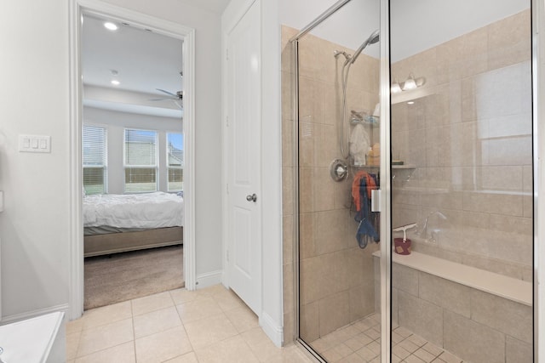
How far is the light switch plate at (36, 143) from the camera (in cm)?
185.3
